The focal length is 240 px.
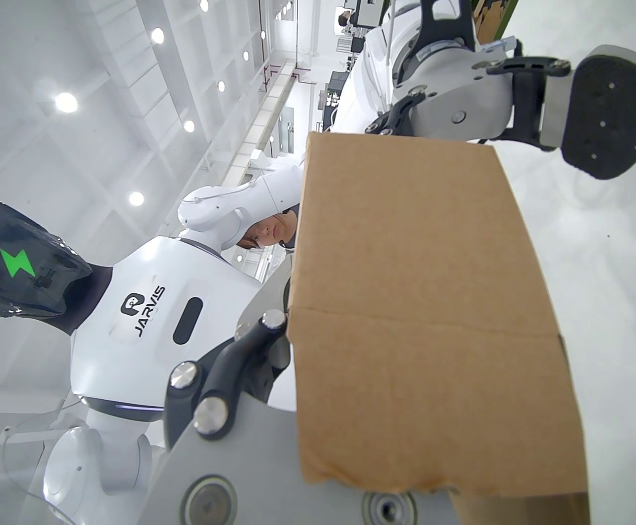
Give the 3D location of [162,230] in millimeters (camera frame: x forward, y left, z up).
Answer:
(4793, 2999, 424)

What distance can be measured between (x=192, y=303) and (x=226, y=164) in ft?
20.886

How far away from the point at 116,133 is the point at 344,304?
550.0 centimetres

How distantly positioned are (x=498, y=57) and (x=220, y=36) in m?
7.322

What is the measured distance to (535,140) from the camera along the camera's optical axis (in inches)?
5.04

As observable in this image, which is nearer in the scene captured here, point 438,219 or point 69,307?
point 438,219

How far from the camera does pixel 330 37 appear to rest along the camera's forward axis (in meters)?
6.193

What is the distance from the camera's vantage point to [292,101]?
21.451 feet

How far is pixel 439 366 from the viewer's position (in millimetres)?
55

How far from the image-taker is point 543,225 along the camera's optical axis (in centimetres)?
26.6

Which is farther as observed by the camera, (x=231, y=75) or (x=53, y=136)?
(x=231, y=75)

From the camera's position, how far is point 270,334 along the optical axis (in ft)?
0.253

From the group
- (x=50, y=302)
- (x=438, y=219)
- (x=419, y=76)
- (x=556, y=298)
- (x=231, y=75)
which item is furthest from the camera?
(x=231, y=75)

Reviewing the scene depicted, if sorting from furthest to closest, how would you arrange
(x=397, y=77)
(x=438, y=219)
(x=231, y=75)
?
(x=231, y=75) → (x=397, y=77) → (x=438, y=219)

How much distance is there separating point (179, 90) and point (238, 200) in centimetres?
587.9

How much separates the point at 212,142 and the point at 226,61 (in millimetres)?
1963

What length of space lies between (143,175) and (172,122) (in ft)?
4.275

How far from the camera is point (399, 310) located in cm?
6.3

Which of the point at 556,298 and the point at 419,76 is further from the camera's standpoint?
the point at 556,298

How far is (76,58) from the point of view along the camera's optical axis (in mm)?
3069

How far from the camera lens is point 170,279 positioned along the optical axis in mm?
354

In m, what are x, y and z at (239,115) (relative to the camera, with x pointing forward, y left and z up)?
(6.272, 1.884, 3.658)

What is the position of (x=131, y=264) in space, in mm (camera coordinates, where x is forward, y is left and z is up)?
(386, 296, -23)
